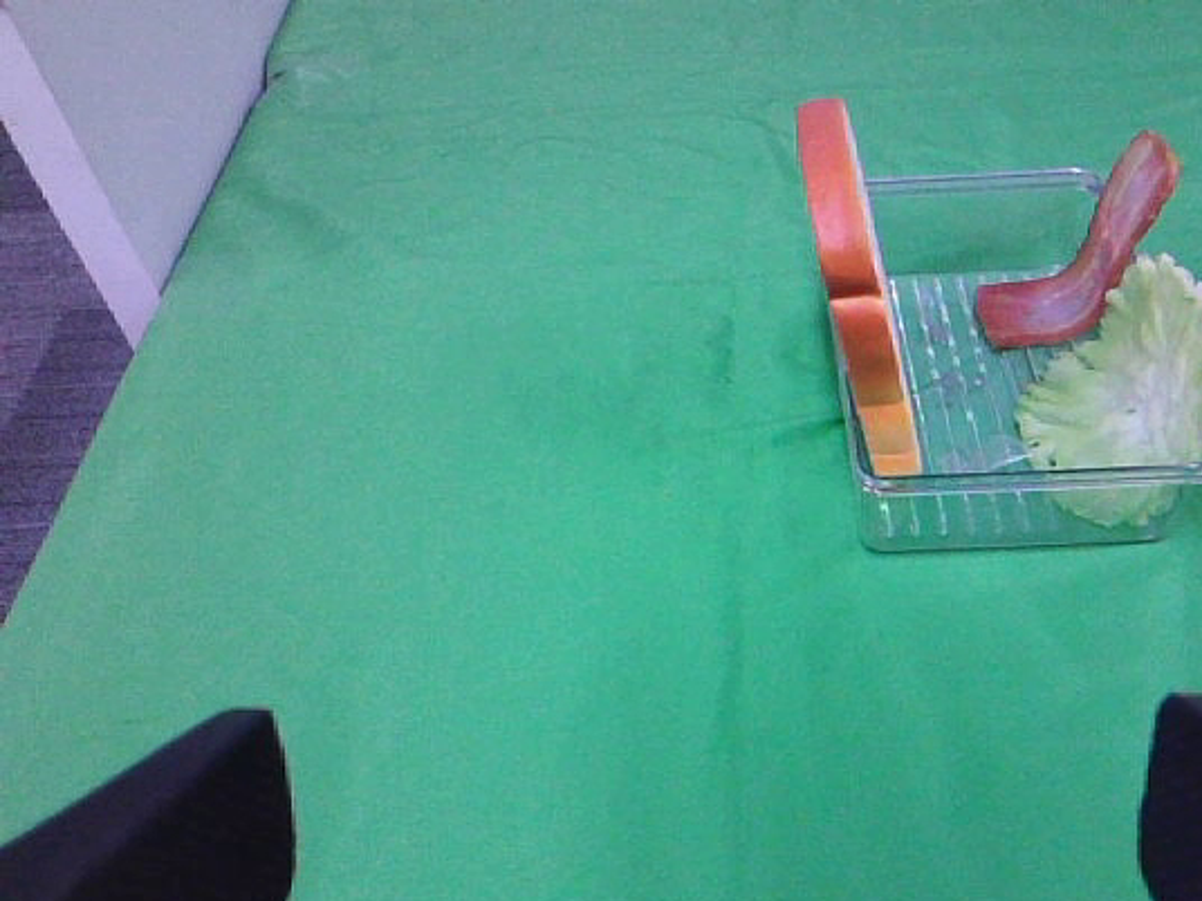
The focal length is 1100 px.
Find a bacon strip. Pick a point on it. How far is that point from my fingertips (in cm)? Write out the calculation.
Where the fingertips would meet: at (712, 779), depth ≈ 12.1 cm
Bacon strip: at (1082, 272), depth ≈ 52.1 cm
Ahead = object depth - fingertip depth = 52.1 - 12.1 = 40.0 cm
Right of the fingertips ≈ 17.3 cm
Down from the fingertips ≈ -13.3 cm
Distance = √(ahead² + right² + down²) = √(40.0² + 17.3² + (-13.3)²) = 45.6 cm
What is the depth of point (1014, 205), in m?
0.531
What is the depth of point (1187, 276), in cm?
43.0
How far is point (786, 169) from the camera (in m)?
0.615
